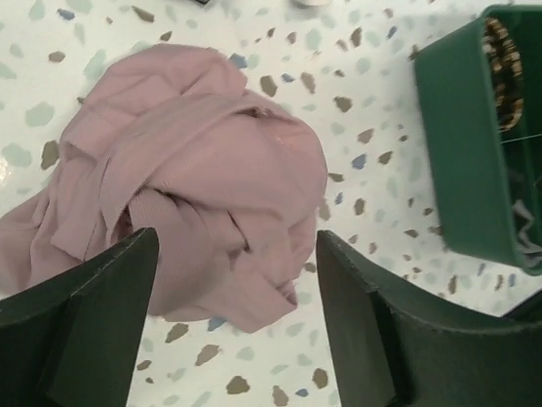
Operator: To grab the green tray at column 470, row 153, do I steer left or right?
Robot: Going by the photo, right.
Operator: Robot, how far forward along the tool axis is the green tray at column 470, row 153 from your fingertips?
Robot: Close to 15.8 centimeters.
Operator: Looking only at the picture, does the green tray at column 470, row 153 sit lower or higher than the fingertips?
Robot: In the picture, the green tray at column 470, row 153 appears higher than the fingertips.
